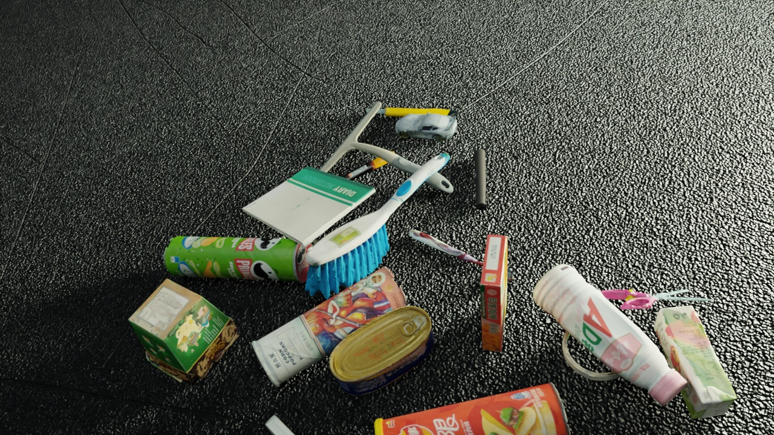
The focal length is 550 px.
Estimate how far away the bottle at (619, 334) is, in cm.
68.3
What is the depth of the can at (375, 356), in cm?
75.0
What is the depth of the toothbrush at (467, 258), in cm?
85.5
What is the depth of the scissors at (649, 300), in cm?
71.6
